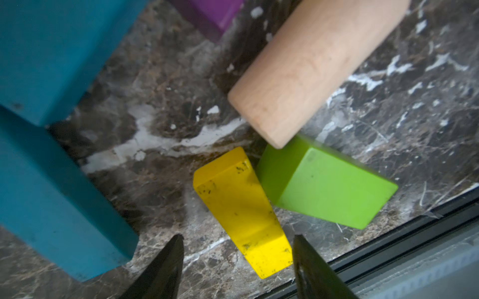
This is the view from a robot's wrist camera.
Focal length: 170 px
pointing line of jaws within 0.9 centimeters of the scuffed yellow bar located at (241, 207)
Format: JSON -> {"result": false}
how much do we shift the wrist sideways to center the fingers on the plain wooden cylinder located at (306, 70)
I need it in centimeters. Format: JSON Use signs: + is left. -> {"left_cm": -2.2}
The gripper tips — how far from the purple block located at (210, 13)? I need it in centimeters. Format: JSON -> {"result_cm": 9.9}
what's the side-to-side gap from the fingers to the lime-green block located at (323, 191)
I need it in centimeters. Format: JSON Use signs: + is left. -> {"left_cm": -3.8}
